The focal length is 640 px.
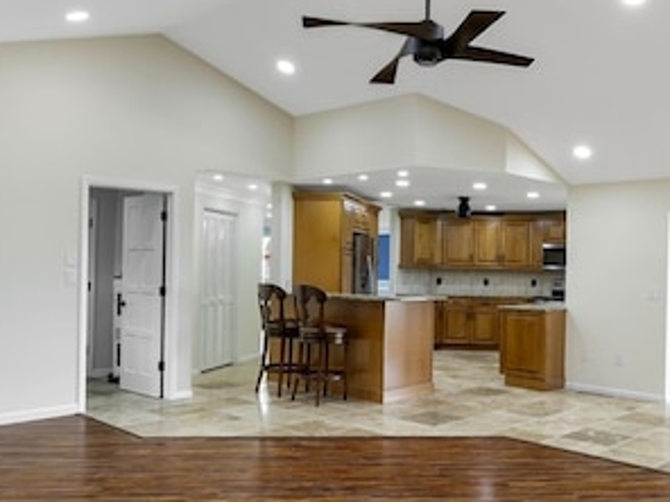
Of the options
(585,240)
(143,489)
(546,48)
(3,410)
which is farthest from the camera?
(585,240)

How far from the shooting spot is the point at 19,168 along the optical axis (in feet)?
19.0

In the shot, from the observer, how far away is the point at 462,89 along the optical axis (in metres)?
5.85

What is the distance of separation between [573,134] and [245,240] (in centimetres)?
466

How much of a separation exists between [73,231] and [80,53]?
5.04ft

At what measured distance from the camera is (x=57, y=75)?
19.5 feet

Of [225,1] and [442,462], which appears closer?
[442,462]

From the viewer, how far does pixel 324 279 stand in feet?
26.6

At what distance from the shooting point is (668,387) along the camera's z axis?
6017 mm

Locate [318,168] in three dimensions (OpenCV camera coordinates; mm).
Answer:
(-133, -928, 7453)

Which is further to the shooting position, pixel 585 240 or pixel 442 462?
pixel 585 240

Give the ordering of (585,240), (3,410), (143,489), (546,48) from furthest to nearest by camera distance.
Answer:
(585,240), (3,410), (546,48), (143,489)

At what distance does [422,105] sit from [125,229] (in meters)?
3.35

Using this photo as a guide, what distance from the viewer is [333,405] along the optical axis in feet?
20.6

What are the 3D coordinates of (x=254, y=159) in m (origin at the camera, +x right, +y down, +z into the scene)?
(-0.81, -1.00, 7.37)

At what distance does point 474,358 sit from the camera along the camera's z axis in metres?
9.47

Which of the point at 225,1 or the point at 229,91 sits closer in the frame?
the point at 225,1

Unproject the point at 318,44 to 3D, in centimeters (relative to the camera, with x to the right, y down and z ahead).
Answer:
(-10, -181, 580)

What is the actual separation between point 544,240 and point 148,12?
676cm

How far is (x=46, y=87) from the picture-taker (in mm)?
5913

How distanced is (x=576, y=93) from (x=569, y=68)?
1.21ft

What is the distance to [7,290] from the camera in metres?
5.75

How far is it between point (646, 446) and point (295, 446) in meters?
2.66
